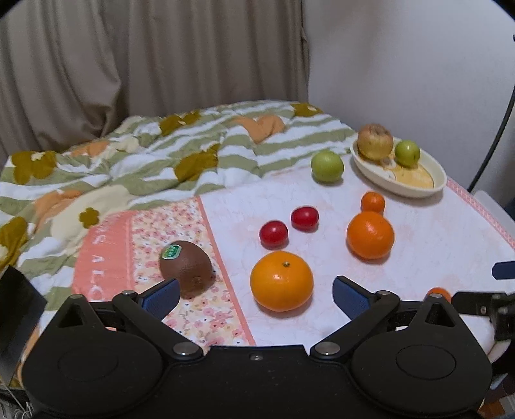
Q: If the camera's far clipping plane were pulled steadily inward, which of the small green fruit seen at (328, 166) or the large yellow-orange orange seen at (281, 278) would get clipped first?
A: the small green fruit
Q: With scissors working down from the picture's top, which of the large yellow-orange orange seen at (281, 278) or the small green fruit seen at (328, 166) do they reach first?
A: the small green fruit
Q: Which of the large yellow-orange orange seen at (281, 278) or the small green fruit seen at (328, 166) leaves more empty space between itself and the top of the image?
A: the large yellow-orange orange
